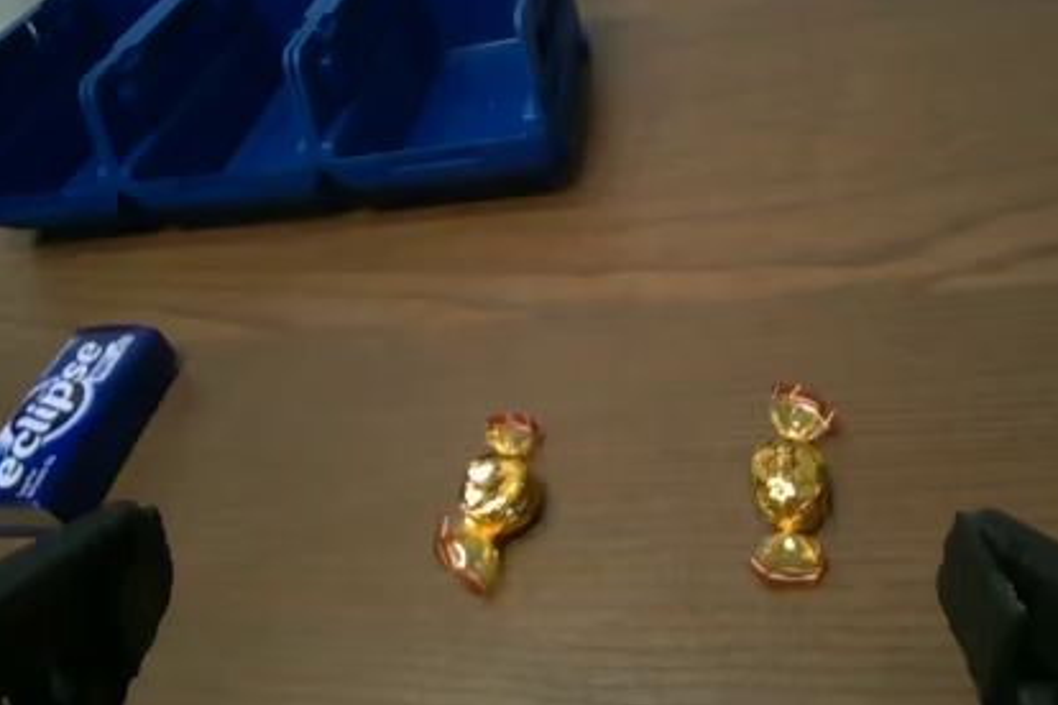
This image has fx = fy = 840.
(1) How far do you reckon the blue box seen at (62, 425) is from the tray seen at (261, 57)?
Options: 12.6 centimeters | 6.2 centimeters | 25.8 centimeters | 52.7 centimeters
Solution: 25.8 centimeters
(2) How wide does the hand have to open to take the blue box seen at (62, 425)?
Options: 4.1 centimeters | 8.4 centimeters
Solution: 4.1 centimeters
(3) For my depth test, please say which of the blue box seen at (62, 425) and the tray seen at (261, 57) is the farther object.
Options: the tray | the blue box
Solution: the tray
